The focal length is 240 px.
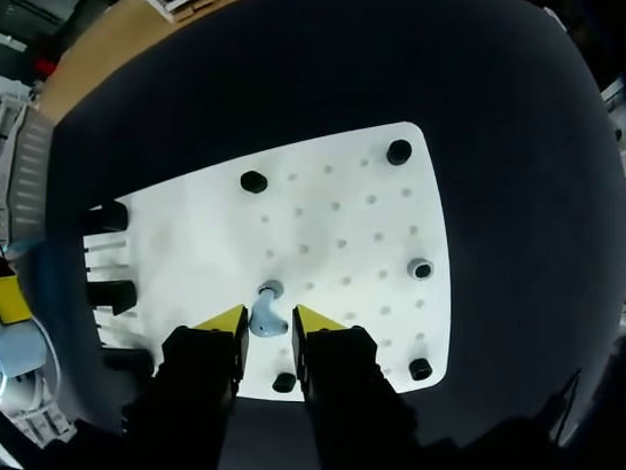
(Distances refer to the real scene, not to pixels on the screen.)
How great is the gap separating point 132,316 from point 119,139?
0.165 m

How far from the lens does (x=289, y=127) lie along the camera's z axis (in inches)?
5.47

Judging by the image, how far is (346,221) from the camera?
0.129m

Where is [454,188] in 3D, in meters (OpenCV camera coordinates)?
(0.085, -0.026, 0.125)

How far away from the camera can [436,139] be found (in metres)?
0.126

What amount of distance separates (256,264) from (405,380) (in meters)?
0.118

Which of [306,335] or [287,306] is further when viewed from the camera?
[287,306]

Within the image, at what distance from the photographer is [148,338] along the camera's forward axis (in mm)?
149

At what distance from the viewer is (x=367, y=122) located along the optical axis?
132 mm

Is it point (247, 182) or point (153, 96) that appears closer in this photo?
point (247, 182)

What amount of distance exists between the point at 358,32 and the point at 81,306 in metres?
0.382

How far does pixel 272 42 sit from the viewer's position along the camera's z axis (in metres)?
0.141

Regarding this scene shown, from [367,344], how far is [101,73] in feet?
1.340

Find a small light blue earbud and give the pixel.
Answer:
(264, 310)

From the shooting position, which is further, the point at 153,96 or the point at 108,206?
the point at 153,96

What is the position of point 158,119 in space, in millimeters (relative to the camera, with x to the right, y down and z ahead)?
(-125, -96, 155)

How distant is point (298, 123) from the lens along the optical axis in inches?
5.44

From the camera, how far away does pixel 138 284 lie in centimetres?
15.0
